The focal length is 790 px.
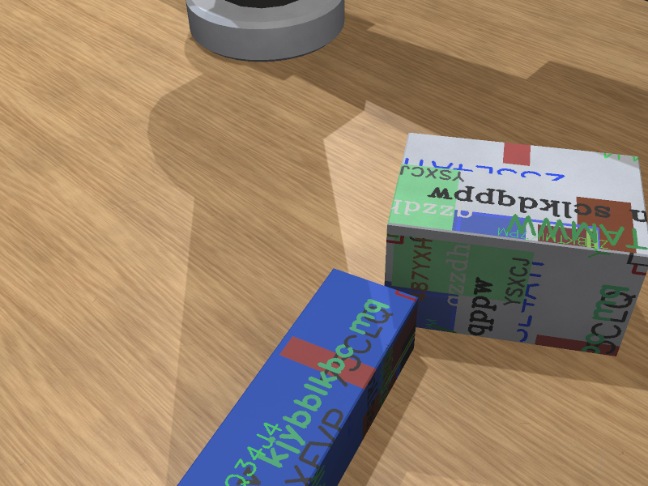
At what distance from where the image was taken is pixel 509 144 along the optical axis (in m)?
0.43

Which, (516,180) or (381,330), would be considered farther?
(516,180)

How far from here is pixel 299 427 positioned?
13.12 inches

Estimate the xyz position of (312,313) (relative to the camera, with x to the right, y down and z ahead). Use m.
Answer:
(-0.006, 0.034, 0.381)

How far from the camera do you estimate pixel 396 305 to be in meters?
0.38

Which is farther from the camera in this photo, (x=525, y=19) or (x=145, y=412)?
(x=525, y=19)

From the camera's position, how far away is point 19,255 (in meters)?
0.47

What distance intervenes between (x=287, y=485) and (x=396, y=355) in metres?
0.10

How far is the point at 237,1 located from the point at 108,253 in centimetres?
26.5

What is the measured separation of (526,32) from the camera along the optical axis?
668 millimetres

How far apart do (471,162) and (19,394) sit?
10.29 inches

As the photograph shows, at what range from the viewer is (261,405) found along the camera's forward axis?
342mm

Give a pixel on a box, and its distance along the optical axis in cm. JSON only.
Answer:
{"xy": [518, 241], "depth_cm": 37.1}

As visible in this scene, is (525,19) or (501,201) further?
(525,19)

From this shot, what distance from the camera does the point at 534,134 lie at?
55.7cm

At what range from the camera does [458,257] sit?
0.39m

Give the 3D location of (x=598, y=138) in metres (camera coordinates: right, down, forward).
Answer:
(0.193, -0.074, 0.553)

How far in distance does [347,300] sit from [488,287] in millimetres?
72
